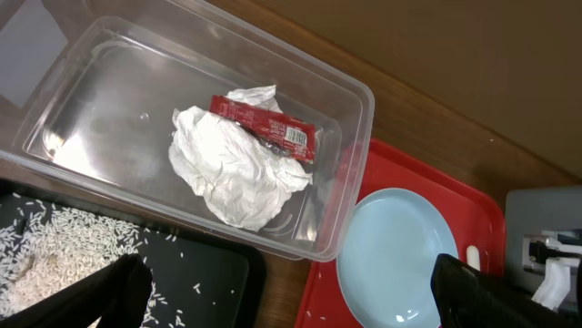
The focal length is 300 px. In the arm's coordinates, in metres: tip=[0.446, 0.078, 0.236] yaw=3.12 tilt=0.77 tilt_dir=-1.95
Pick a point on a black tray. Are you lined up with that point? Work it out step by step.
Black tray: pixel (221, 263)
Spot straight below the gripper: (217, 250)
Gap right in the image ≈ 0.005 m
Gap up in the image ≈ -0.014 m
Image right, in the arm's axes = (cos(yaw), sin(yaw)) = (cos(3.12), sin(3.12)) = (-1.000, 0.022)
Image up, in the arm's axes = (-sin(yaw), cos(yaw)) = (-0.022, -1.000)
Move = gap right × image right + gap up × image up = 0.005 × (-1.000, 0.022) + (-0.014) × (-0.022, -1.000) = (-0.005, 0.014) m
Goal = tip + move = (0.446, 0.078) + (-0.005, 0.014) = (0.441, 0.092) m
Length of the move = √((-0.005)² + 0.014²) = 0.015 m
Lined up (within 0.02 m)? 0.015 < 0.02, so yes
